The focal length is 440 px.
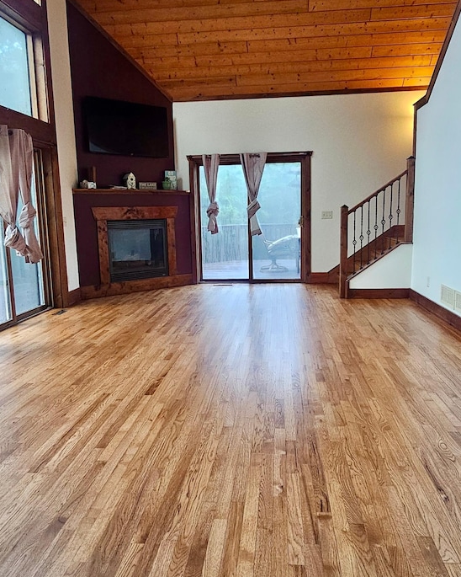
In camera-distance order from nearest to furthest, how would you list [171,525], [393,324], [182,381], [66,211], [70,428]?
[171,525], [70,428], [182,381], [393,324], [66,211]

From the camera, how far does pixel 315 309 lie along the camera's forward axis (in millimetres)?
5576

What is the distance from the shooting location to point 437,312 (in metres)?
4.96

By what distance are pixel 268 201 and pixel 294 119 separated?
4.76 feet

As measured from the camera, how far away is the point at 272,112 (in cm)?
741

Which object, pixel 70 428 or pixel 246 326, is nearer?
pixel 70 428

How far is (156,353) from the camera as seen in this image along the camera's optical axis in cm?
398

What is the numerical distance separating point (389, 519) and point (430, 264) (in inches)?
160

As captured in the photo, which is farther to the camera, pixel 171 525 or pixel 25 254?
pixel 25 254

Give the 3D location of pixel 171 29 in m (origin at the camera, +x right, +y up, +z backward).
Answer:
(-0.83, 3.65, -6.07)

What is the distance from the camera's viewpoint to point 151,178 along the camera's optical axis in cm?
733

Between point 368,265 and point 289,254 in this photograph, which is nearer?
point 368,265

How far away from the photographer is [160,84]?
7.22 metres

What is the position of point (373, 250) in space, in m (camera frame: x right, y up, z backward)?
(2.39, 0.63, -7.25)

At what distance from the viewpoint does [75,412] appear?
2812mm

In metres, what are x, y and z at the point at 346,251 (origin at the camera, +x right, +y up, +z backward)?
(1.64, 0.53, -6.17)

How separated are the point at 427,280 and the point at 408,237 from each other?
0.83 meters

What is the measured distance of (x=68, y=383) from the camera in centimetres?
330

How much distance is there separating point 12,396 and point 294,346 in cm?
233

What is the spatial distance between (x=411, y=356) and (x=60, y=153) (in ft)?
16.1

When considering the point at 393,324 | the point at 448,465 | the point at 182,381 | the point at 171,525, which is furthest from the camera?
the point at 393,324

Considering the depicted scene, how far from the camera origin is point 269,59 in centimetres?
661

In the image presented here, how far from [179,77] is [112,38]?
1176mm
